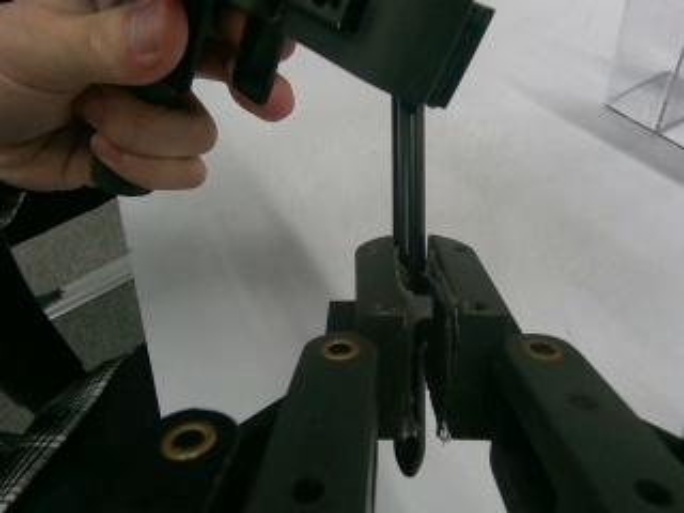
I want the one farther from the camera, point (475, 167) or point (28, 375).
Point (28, 375).
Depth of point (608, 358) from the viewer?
19.1 cm.
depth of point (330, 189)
29.8 cm.
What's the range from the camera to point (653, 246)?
21.9 cm.
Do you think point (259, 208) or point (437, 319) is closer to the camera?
Point (437, 319).
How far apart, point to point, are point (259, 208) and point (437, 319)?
23.4 cm.
